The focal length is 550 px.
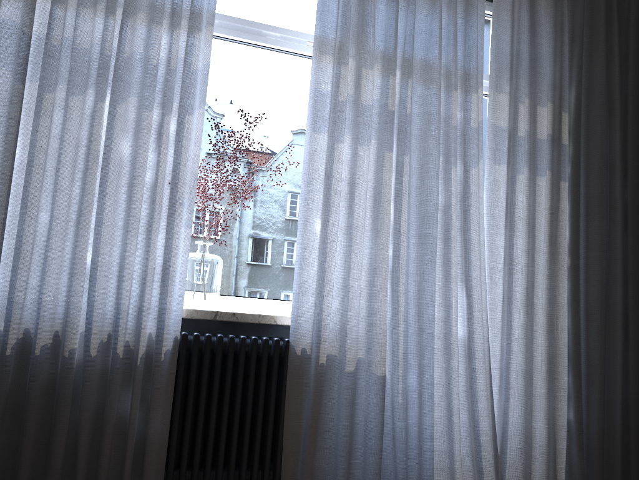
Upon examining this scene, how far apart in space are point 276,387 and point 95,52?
151 cm

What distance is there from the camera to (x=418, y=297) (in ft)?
7.89

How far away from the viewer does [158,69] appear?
2.19 metres

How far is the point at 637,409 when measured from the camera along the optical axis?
2.67m

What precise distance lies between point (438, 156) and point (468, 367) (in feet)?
3.06

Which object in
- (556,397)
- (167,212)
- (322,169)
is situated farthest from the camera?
(556,397)

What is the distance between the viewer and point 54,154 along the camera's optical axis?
206 cm

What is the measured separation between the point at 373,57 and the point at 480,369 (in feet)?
4.73

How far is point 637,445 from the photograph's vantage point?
2.65m

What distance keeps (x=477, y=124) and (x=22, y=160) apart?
1.91 metres

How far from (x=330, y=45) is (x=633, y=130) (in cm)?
165

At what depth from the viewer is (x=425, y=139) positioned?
2.49 meters

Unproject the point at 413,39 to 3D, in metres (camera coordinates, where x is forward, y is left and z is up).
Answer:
(2.51, -0.43, 0.95)

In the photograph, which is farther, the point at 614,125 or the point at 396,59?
the point at 614,125

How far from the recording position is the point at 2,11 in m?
2.08

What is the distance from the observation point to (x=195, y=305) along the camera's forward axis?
90.2 inches

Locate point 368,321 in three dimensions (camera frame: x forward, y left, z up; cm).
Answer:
(234, -21, -31)

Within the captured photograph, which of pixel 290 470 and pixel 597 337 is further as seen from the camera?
pixel 597 337

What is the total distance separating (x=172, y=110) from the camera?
7.24ft

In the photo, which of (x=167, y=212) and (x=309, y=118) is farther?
(x=309, y=118)

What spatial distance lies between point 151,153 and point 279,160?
28.8 inches

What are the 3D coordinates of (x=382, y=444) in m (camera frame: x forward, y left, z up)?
(2.26, -0.26, -0.80)

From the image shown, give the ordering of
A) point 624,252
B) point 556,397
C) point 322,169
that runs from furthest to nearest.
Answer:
point 624,252
point 556,397
point 322,169
